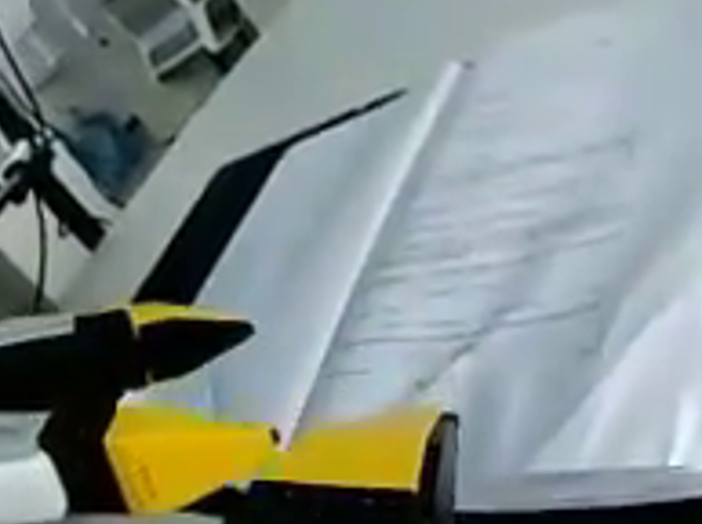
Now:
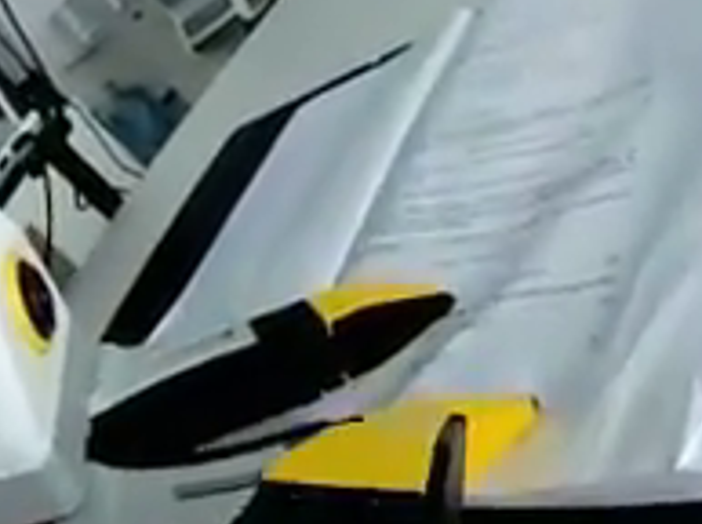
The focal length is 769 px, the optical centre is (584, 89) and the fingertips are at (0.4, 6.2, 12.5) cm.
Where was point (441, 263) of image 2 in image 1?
[440, 292]
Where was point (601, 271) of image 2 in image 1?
[589, 299]
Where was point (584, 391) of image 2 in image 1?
[575, 405]
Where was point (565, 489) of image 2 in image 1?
[557, 491]
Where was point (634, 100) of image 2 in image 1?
[620, 152]
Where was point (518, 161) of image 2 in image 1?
[511, 203]
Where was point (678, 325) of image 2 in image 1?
[664, 349]
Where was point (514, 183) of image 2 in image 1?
[508, 222]
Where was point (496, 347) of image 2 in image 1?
[493, 368]
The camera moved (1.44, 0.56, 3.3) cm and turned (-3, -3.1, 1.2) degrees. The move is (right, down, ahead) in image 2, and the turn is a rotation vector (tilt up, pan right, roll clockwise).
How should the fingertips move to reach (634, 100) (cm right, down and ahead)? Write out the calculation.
Same point in image 1: (620, 152)
Lens distortion: small
Without the rotation = (620, 152) rotated by (3, 3.1, -1.2) degrees = (663, 111)
Shift in x = 663 - 634 = 29 px
Pixels from centre = 663 - 584 = 79 px
Depth = (focal length * move right - pixels from centre * move ahead) / shift = (769 * 1.44 - 79 * 3.3) / 29 = (1107.36 - 260.7) / 29 = 846.66 / 29 = 29.2 cm
Right of the camera = (x - centre x) * depth / focal length = (634 - 584) * 29.2 / 769 = 1.9 cm
Down from the camera = (y - centre y) * depth / focal length = (100 - 89) * 29.2 / 769 = 0.4 cm
Offset = (right, down, depth) - fingertips = (1.9, 0.4, 29.2) - (0.4, 6.2, 12.5) = (1.5, -5.8, 16.7) cm
Between the fingers? no
